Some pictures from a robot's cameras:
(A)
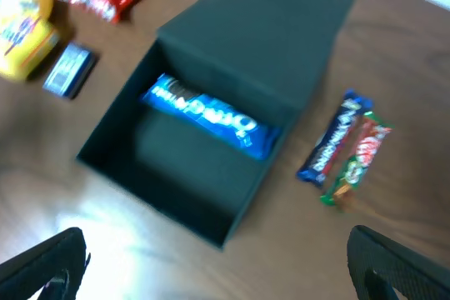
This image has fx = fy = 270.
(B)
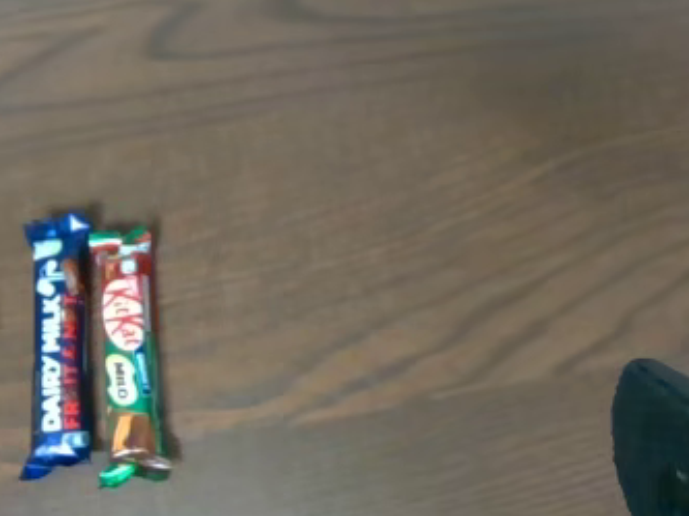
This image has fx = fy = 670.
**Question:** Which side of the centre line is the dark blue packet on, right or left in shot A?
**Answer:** Right

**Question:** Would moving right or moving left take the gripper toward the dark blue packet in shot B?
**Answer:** Left

